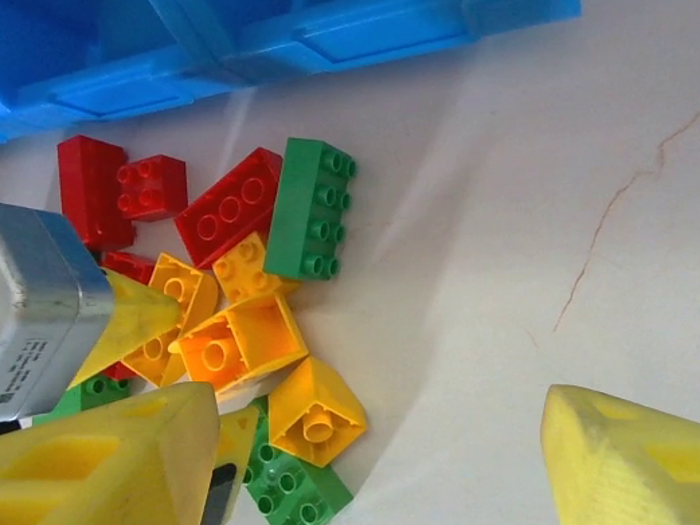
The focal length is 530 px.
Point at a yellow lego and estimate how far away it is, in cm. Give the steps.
Pixel: (317, 418)
Edges: (280, 384), (345, 448)
Apparent size = √((345 − 280)² + (448 − 384)²) = 91 px
True size ≈ 4.2 cm
Depth = focal length × true size / apparent size = 530 × 4.2 / 91 = 24.5 cm
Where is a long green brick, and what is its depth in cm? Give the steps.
Pixel: (305, 234)
Edges: (299, 278), (323, 143)
Apparent size = √((323 − 299)² + (278 − 143)²) = 137 px
True size ≈ 6.1 cm
Depth = focal length × true size / apparent size = 530 × 6.1 / 137 = 23.6 cm
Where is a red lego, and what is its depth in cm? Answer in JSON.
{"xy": [234, 210], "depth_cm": 26.7}
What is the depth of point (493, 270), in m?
0.23
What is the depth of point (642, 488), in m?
0.06
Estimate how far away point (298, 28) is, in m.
0.22
